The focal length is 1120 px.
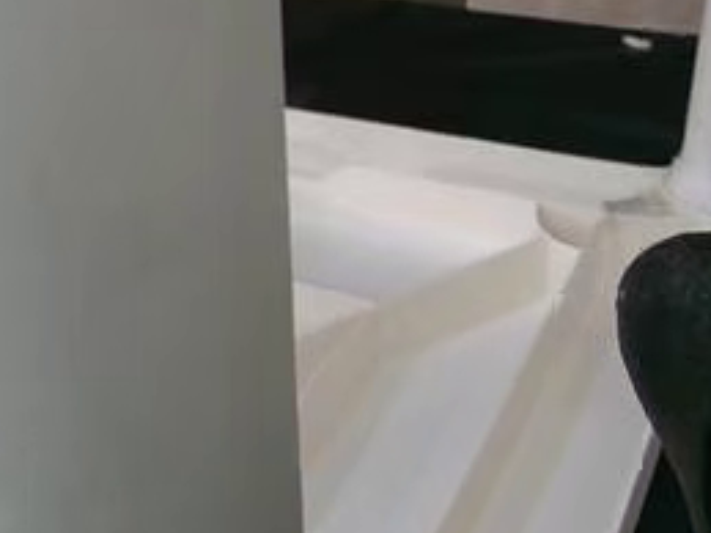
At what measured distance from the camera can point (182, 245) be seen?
2.40 inches

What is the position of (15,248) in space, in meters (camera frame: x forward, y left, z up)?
(0.056, 0.017, 0.001)

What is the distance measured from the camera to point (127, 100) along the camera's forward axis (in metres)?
0.058

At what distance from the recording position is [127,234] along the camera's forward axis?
0.192ft

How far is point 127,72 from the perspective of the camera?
58mm

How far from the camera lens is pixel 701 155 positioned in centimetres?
59.6

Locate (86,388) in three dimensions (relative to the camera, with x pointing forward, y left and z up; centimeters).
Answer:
(5.9, 1.4, -0.7)

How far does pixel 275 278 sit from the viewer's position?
0.069 meters

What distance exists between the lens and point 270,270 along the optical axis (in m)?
0.069

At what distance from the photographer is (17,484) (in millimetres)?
61

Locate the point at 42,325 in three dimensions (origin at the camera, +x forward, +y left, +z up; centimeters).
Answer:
(5.7, 1.6, -0.3)

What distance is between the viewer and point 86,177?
0.057 metres
